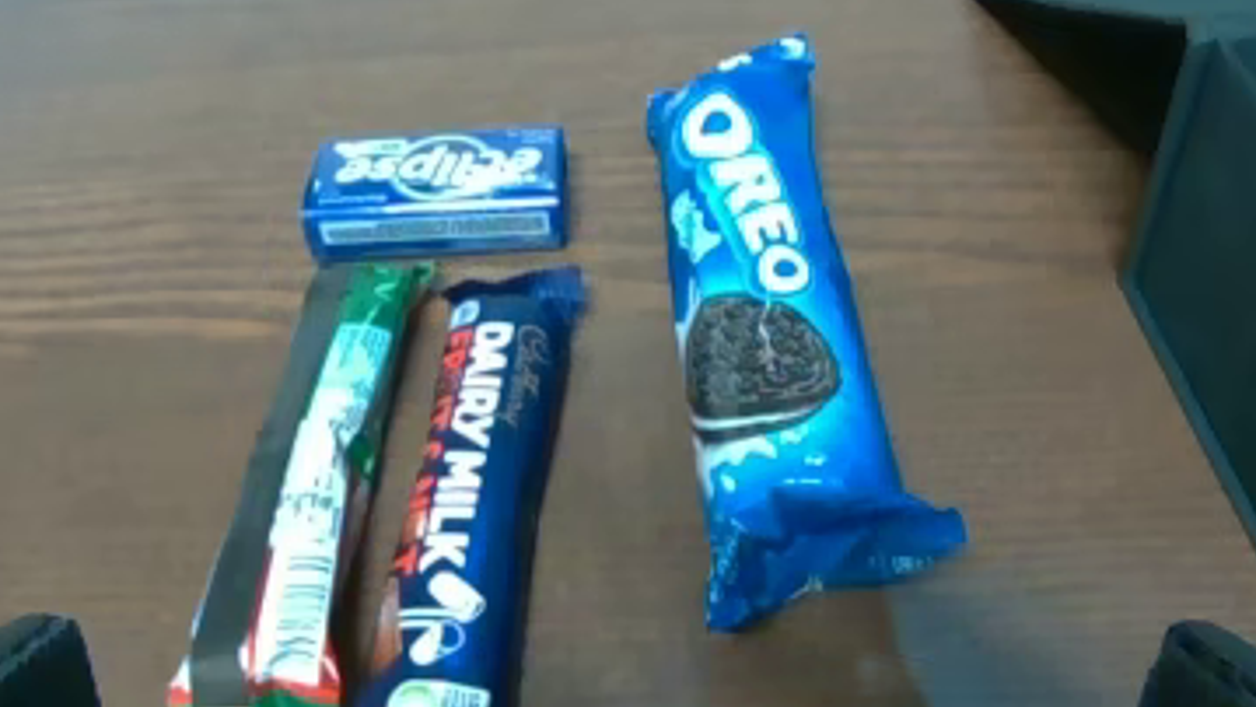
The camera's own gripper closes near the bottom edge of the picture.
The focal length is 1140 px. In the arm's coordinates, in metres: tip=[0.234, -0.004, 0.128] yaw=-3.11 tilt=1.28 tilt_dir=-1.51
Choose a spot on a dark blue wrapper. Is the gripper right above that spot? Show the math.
Dark blue wrapper: at (439, 698)
Where the gripper would land: below the image
Offset right in the image ≈ -0.043 m
Offset up in the image ≈ 0.061 m
Image right, in the arm's axes = (cos(yaw), sin(yaw)) = (cos(-3.11), sin(-3.11)) = (-1.000, -0.032)
Image up, in the arm's axes = (-sin(yaw), cos(yaw)) = (0.032, -1.000)
Move = offset right × image right + offset up × image up = -0.043 × (-1.000, -0.032) + 0.061 × (0.032, -1.000) = (0.045, -0.060) m
New position = tip + move = (0.234, -0.004) + (0.045, -0.060) = (0.279, -0.064) m
Length of the move = √(0.045² + (-0.060)²) = 0.075 m
Lined up (within 0.02 m)? 0.075 ≥ 0.02, so no
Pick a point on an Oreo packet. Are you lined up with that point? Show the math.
Oreo packet: at (820, 523)
Where the gripper would land: below the image
Offset right in the image ≈ 0.035 m
Offset up in the image ≈ 0.088 m
Image right, in the arm's axes = (cos(yaw), sin(yaw)) = (cos(-3.11), sin(-3.11)) = (-1.000, -0.032)
Image up, in the arm's axes = (-sin(yaw), cos(yaw)) = (0.032, -1.000)
Move = offset right × image right + offset up × image up = 0.035 × (-1.000, -0.032) + 0.088 × (0.032, -1.000) = (-0.032, -0.089) m
New position = tip + move = (0.234, -0.004) + (-0.032, -0.089) = (0.202, -0.093) m
Length of the move = √((-0.032)² + (-0.089)²) = 0.095 m
Lined up (within 0.02 m)? 0.095 ≥ 0.02, so no
